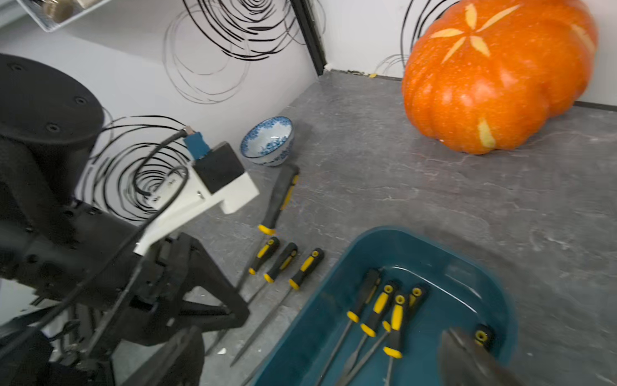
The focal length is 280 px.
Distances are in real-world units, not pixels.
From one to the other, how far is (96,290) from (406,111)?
0.417 meters

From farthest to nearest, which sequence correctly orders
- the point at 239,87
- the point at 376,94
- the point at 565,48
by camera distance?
the point at 239,87, the point at 376,94, the point at 565,48

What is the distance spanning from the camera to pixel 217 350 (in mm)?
379

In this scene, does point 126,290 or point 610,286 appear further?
point 610,286

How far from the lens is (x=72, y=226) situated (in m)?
0.183

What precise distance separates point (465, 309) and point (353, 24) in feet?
2.053

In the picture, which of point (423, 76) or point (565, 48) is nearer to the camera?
point (565, 48)

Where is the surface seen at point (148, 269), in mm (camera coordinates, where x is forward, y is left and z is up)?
(179, 99, -44)

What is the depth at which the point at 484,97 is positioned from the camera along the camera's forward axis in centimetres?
32.0

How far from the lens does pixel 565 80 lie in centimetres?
29.6

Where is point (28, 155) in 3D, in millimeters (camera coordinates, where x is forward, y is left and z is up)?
(134, 129, 16)

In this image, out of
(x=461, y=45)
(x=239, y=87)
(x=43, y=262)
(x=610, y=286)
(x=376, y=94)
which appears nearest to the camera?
(x=43, y=262)

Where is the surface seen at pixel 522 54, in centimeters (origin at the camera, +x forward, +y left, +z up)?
(29.7, -24.0, 14.4)

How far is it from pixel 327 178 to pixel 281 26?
1.483 feet

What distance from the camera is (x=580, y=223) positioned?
0.299 m

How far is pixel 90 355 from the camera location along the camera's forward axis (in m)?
0.174

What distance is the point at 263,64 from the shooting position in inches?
28.78

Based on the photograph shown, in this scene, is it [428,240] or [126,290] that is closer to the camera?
[126,290]

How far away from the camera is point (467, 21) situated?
1.180 feet

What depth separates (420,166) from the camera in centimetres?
43.8

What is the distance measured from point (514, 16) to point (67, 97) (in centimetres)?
42.9

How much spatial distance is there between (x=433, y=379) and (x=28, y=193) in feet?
1.083

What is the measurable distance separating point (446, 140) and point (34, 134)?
1.356 ft
